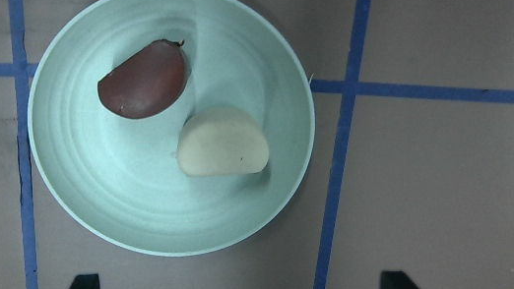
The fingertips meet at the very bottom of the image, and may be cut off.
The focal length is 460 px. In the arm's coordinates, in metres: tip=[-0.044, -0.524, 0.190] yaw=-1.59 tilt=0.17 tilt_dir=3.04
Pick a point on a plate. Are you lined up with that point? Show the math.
Plate: pixel (107, 165)
Going straight down, the gripper lands at: (223, 146)
Gap right in the image: about -0.087 m
Gap up in the image: about -0.029 m
Image right, in the arm's axes = (cos(yaw), sin(yaw)) = (cos(-1.59), sin(-1.59)) = (-0.019, -1.000)
Image up, in the arm's axes = (-sin(yaw), cos(yaw)) = (1.000, -0.019)
Move = gap right * image right + gap up * image up = -0.087 * (-0.019, -1.000) + (-0.029) * (1.000, -0.019) = (-0.027, 0.088) m
New position = tip + move = (-0.044, -0.524) + (-0.027, 0.088) = (-0.071, -0.436) m
Length of the move = sqrt((-0.027)^2 + 0.088^2) = 0.092 m
Lined up (within 0.02 m)? 0.092 >= 0.02, so no
